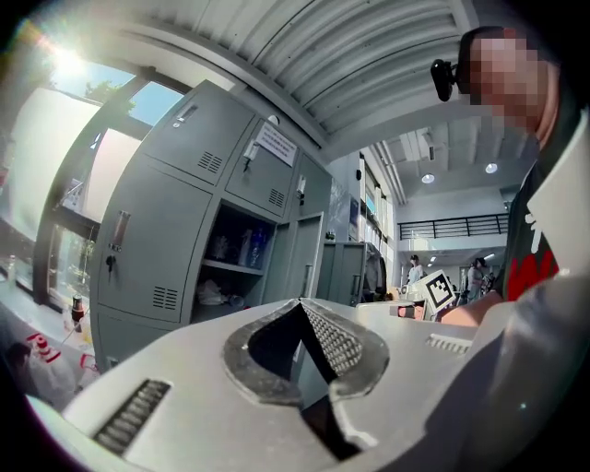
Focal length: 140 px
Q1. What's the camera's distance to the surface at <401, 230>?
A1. Approx. 18.3 ft

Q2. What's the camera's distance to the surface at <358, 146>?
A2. Approx. 4.7 ft

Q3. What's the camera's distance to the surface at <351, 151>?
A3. Approx. 5.0 ft

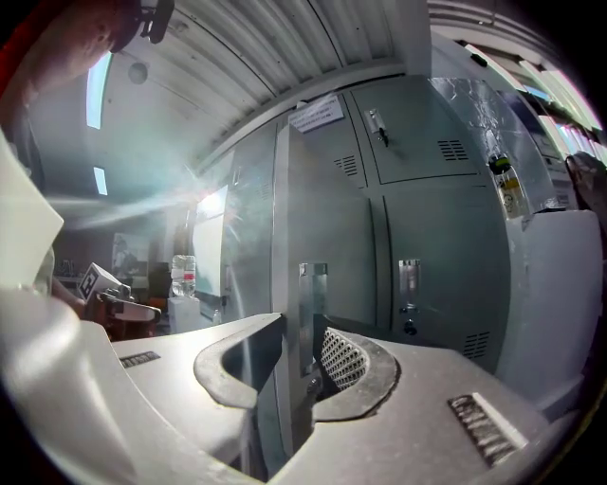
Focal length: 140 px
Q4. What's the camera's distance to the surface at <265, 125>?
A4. Approx. 4.3 ft

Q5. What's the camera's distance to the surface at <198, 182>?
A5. Approx. 6.6 ft

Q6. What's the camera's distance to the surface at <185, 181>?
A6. Approx. 6.7 ft

